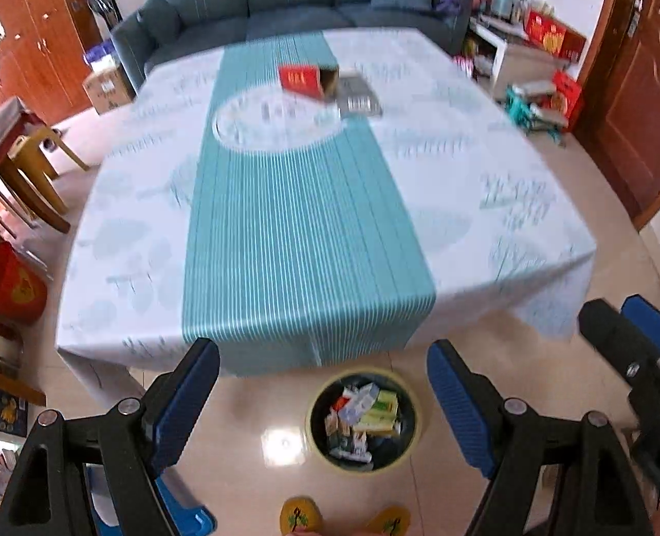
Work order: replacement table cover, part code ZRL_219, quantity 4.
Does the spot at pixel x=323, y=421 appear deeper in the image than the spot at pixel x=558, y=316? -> Yes
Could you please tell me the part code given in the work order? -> The part code in the work order is ZRL_219.
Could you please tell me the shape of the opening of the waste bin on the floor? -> The opening of the waste bin is round.
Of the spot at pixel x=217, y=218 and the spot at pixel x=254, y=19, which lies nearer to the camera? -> That's the spot at pixel x=217, y=218.
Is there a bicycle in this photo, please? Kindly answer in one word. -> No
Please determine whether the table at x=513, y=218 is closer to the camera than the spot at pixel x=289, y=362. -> Yes
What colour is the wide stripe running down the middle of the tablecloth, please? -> The wide stripe is teal.
